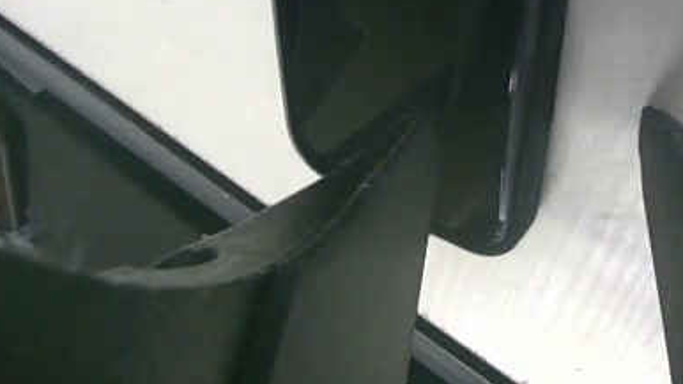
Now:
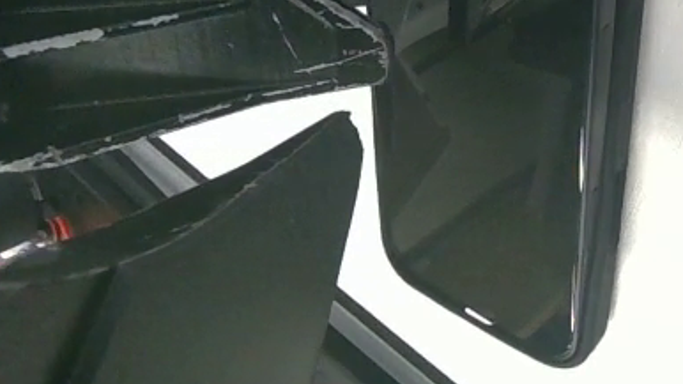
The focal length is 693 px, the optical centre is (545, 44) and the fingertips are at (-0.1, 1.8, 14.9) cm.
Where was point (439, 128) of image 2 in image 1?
[351, 29]
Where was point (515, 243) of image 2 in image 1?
[436, 137]
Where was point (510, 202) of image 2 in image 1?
[427, 107]
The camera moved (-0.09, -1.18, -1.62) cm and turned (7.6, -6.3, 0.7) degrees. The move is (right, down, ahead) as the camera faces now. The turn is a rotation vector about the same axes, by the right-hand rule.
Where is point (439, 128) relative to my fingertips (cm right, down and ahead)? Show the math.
In image 1: (351, 29)
Lens distortion: small
With the camera's turn undone = (351, 29) rotated by (-7.6, 6.3, -0.7) degrees = (431, 122)
Shift in x = 431 − 439 = -8 px, too small to triangulate
Depth ≈ 17.8 cm
Right of the camera = (x − centre x) × depth ÷ focal length = (439 − 545) × 17.8 ÷ 693 = -2.7 cm
Down from the camera = (y − centre y) × depth ÷ focal length = (128 − 44) × 17.8 ÷ 693 = 2.2 cm
From the fingertips = (right, down, depth) − fingertips = (-2.7, 2.2, 17.8) − (-0.1, 1.8, 14.9) = (-2.6, 0.4, 2.9) cm
Would the fingertips close on that exact spot? no
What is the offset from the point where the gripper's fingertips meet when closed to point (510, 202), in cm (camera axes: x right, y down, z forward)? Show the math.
In image 1: (427, 107)
Lens distortion: small
With the camera's turn undone = (427, 107) rotated by (-7.6, 6.3, -0.7) degrees = (504, 201)
Shift in x = 504 − 510 = -6 px, too small to triangulate
Depth ≈ 17.3 cm
Right of the camera = (x − centre x) × depth ÷ focal length = (510 − 545) × 17.3 ÷ 693 = -0.9 cm
Down from the camera = (y − centre y) × depth ÷ focal length = (202 − 44) × 17.3 ÷ 693 = 3.9 cm
From the fingertips = (right, down, depth) − fingertips = (-0.9, 3.9, 17.3) − (-0.1, 1.8, 14.9) = (-0.8, 2.1, 2.4) cm
Would the fingertips close on that exact spot? no
